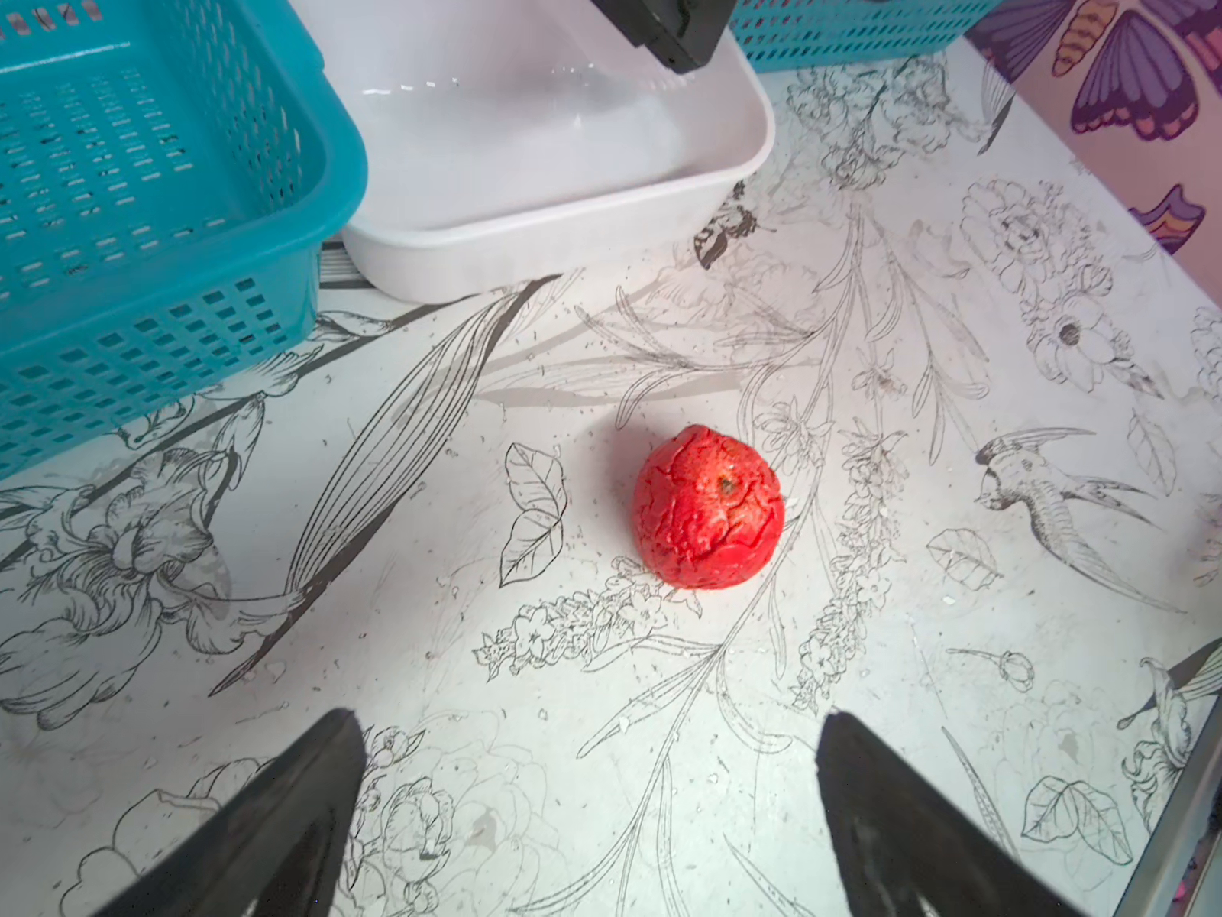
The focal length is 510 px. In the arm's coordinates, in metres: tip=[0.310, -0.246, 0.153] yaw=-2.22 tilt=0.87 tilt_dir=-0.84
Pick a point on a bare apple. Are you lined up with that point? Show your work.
Bare apple: pixel (709, 507)
Where the gripper would land if lowered straight down: (525, 699)
Error right in the picture ≈ 0.064 m
Error up in the picture ≈ 0.068 m
Picture right, in the arm's axes = (cos(yaw), sin(yaw)) = (cos(-2.22), sin(-2.22)) = (-0.605, -0.797)
Picture up, in the arm's axes = (-sin(yaw), cos(yaw)) = (0.797, -0.605)
Move = error right × picture right + error up × picture up = 0.064 × (-0.605, -0.797) + 0.068 × (0.797, -0.605) = (0.015, -0.092) m
Target = tip + move = (0.310, -0.246) + (0.015, -0.092) = (0.325, -0.338) m
Distance to move = √(0.015² + (-0.092)²) = 0.093 m
Lined up (within 0.02 m)? 0.093 ≥ 0.02, so no
